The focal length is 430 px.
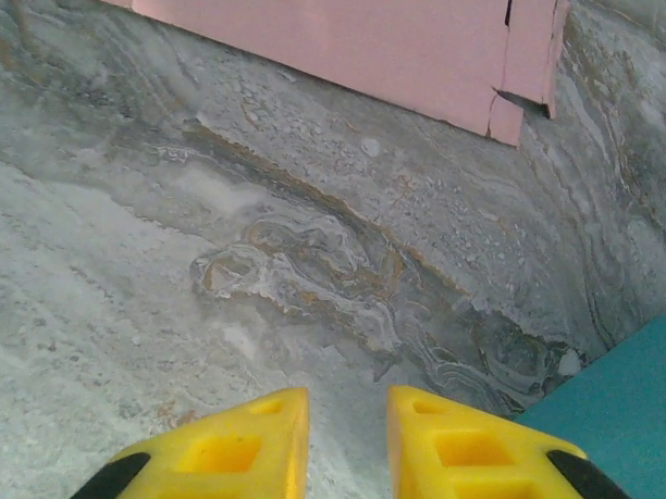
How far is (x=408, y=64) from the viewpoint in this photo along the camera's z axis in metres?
0.227

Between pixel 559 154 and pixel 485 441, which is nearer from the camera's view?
pixel 485 441

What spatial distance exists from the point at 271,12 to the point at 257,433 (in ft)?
0.628

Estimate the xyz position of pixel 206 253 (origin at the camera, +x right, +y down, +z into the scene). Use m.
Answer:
(-0.053, 0.002, 0.181)

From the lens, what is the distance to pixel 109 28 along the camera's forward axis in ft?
0.584

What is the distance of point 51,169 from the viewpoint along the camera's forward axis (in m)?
0.163

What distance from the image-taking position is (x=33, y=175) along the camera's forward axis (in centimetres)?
16.0

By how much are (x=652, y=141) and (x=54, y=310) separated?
0.403 meters

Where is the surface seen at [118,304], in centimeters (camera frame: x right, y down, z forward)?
(-8.3, 2.1, 16.5)

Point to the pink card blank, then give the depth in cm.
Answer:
[345,37], 21.3 cm

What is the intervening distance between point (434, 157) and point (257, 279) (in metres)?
0.121

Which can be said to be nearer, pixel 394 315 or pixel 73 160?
pixel 73 160

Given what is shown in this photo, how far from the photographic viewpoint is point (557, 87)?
0.288 meters

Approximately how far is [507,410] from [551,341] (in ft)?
0.170

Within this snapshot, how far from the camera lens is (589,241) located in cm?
27.8

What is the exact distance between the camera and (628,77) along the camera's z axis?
0.324 m

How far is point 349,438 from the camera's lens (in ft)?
0.637
